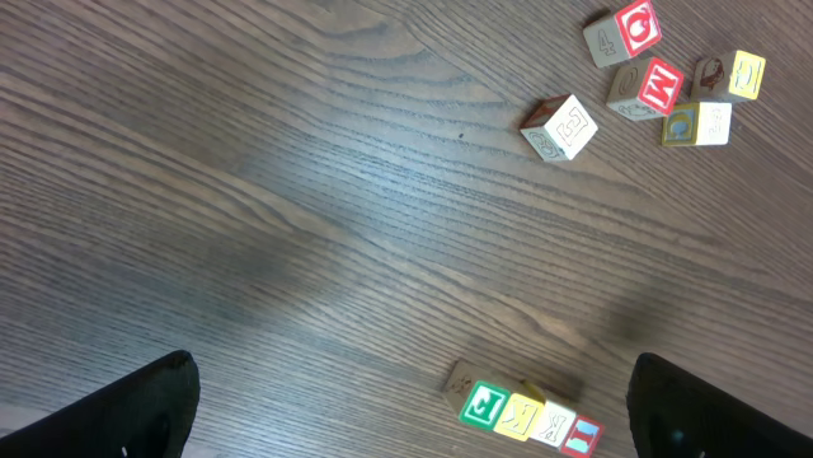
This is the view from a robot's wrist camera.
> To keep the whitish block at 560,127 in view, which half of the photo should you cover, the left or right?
left
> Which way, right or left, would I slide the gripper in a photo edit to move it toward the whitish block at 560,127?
right
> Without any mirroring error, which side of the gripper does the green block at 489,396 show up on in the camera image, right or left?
right
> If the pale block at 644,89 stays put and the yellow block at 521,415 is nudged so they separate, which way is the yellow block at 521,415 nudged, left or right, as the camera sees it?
left
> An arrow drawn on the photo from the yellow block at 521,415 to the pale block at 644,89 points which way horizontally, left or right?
right
